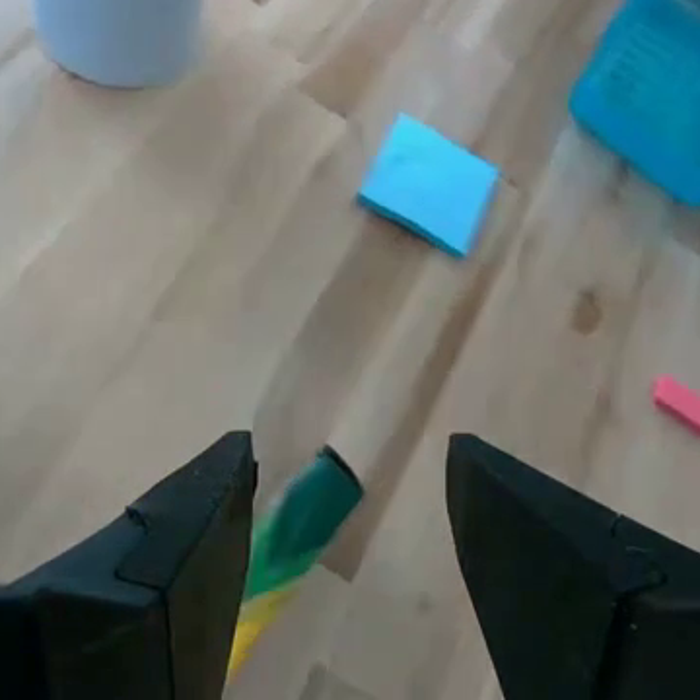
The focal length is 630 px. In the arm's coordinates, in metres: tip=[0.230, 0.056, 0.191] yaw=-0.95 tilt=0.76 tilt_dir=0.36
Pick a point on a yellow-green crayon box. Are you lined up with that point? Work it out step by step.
Yellow-green crayon box: at (298, 545)
Where the gripper would land if it went straight down: (218, 557)
Error right in the picture ≈ 0.022 m
Error up in the picture ≈ 0.000 m
Picture right, in the arm's axes = (cos(yaw), sin(yaw)) = (cos(-0.95), sin(-0.95)) = (0.582, -0.813)
Picture up, in the arm's axes = (-sin(yaw), cos(yaw)) = (0.813, 0.582)
Move = error right · picture right + error up · picture up = 0.022 · (0.582, -0.813) + 0.000 · (0.813, 0.582) = (0.013, -0.018) m
Goal = tip + move = (0.230, 0.056) + (0.013, -0.018) = (0.243, 0.038) m
Distance to move = √(0.013² + (-0.018)²) = 0.022 m
Lined up (within 0.02 m)? 0.022 ≥ 0.02, so no
